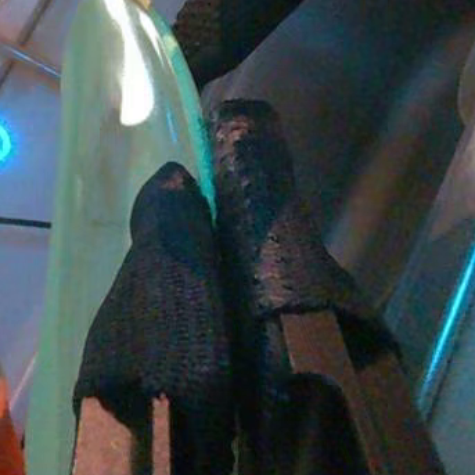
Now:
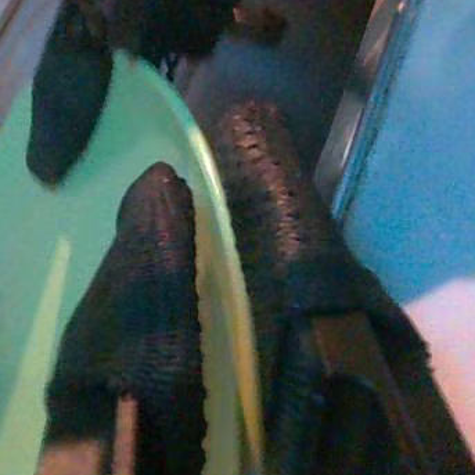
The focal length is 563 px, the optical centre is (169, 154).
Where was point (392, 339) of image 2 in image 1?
on the gripper
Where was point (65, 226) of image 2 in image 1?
hidden
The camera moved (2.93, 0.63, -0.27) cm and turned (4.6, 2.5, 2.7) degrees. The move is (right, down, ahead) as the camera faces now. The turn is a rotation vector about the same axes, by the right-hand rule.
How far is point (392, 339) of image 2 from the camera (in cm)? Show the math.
Same point in image 1: it moves with the camera, so can't triangulate
Depth ≈ 6.3 cm
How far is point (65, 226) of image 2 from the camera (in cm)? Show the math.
Same point in image 1: hidden, so can't triangulate
Depth ≈ 19.6 cm
